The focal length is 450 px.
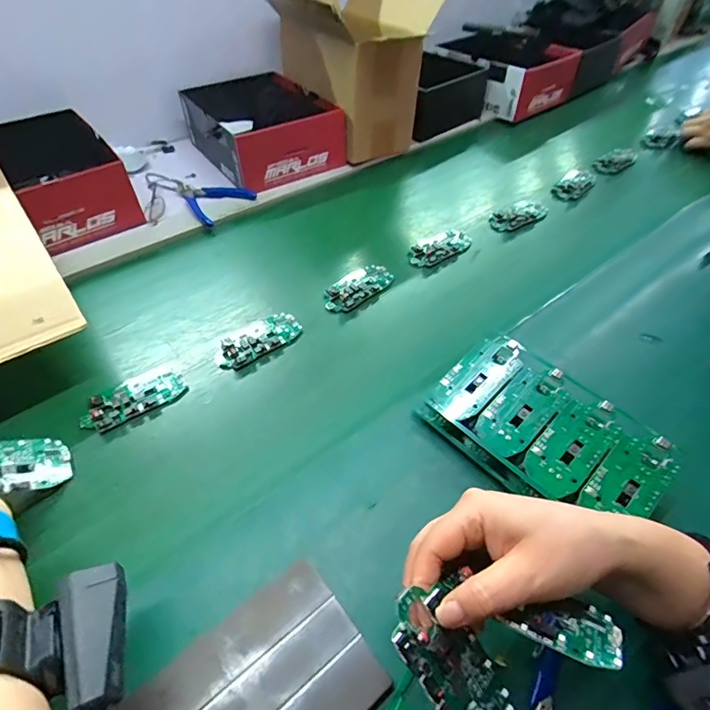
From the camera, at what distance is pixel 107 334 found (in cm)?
49.0

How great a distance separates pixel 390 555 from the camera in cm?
34.1

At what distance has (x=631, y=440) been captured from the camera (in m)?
0.372

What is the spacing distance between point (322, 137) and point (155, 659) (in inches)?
26.51

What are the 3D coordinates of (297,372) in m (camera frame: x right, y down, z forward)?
(-0.063, 0.019, 0.495)

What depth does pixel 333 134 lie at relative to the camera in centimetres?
69.9

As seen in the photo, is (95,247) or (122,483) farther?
(95,247)

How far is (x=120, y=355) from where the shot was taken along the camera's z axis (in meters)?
0.478

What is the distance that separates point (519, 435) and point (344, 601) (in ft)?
0.636

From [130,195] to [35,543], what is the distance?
1.466ft

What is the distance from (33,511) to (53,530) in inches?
1.03

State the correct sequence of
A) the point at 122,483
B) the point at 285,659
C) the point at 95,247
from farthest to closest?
the point at 95,247 → the point at 122,483 → the point at 285,659

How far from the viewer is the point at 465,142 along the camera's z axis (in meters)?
0.797

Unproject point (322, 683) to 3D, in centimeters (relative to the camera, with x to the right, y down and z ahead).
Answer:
(-2.1, 21.0, 28.6)

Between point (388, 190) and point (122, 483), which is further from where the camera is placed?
point (388, 190)

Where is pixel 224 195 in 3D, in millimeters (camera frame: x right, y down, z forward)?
(-195, -239, 668)

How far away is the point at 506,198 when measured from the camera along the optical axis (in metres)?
0.816

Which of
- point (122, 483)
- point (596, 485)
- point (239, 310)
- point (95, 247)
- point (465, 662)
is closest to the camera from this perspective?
point (465, 662)

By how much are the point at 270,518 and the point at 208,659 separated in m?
0.102

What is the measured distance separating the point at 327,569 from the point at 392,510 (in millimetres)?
69

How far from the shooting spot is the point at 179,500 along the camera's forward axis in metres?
0.385

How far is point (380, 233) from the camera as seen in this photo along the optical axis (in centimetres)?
100.8

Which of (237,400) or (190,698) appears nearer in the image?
(190,698)
